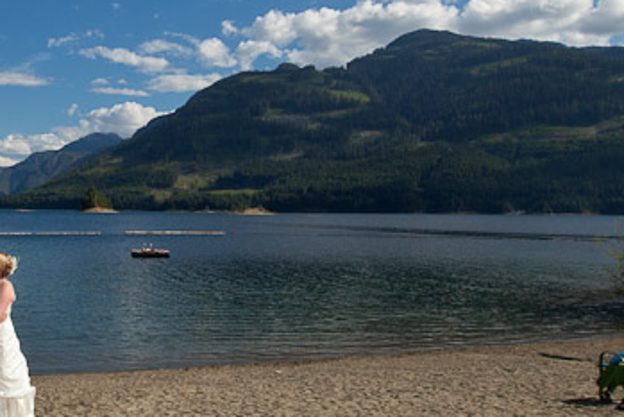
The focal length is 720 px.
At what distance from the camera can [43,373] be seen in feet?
60.6

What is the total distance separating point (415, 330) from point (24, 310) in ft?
52.8

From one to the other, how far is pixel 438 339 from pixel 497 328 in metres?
4.19

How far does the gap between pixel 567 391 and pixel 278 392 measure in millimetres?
5230

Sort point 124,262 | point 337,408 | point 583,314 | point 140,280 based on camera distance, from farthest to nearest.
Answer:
point 124,262 → point 140,280 → point 583,314 → point 337,408

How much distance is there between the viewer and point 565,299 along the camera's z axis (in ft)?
135

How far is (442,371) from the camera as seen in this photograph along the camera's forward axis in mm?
18287

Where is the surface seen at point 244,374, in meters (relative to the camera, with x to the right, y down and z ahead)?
(-1.75, 3.95, 17.92)

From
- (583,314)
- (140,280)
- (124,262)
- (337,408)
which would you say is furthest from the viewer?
(124,262)

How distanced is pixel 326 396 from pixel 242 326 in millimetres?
14941

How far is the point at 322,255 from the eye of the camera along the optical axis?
237 ft

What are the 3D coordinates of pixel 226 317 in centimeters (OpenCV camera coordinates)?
(-378, 456, 3107)

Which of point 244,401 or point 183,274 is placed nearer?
point 244,401

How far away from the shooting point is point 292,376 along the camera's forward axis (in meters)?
17.3

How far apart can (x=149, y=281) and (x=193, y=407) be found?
3433 centimetres

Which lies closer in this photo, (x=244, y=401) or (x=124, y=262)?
(x=244, y=401)

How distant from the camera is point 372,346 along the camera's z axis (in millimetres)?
25163

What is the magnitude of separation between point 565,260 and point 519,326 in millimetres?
42469

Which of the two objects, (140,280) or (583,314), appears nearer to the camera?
(583,314)

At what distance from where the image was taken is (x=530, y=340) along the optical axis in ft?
88.7

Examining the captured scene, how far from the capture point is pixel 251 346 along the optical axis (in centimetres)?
2430

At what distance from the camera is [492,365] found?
1958 cm

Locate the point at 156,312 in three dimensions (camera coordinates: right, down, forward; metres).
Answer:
(-6.99, 4.60, 31.97)
